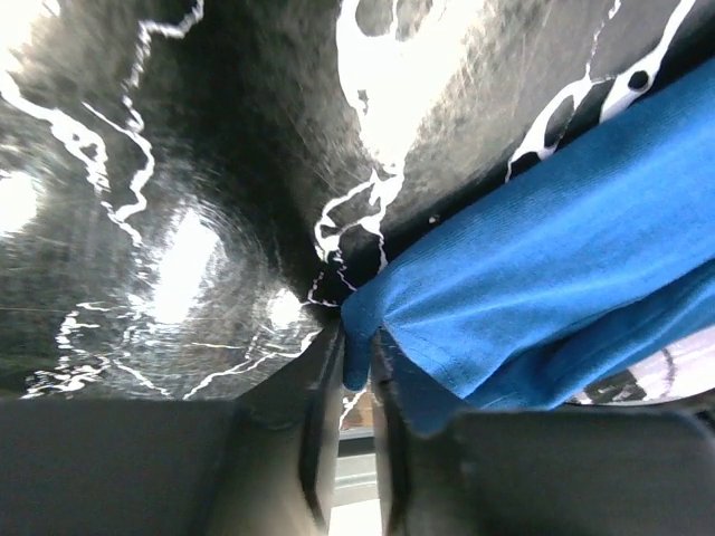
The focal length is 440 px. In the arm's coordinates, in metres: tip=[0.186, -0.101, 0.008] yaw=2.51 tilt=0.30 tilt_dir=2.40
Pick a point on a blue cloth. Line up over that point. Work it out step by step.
Blue cloth: at (572, 273)
Going straight down, the gripper lands at: (353, 328)
Offset right in the image ~ 0.071 m
Offset up in the image ~ 0.020 m
Image right, in the arm's axes = (cos(yaw), sin(yaw)) = (cos(2.51), sin(2.51)) = (-0.807, 0.590)
Image up, in the arm's axes = (-sin(yaw), cos(yaw)) = (-0.590, -0.807)
Move = offset right * image right + offset up * image up = 0.071 * (-0.807, 0.590) + 0.020 * (-0.590, -0.807) = (-0.069, 0.026) m
Goal = tip + move = (0.186, -0.101) + (-0.069, 0.026) = (0.117, -0.075) m
Length of the move = sqrt((-0.069)**2 + 0.026**2) = 0.074 m
Lined up before moving (within 0.02 m)? 0.074 >= 0.02, so no
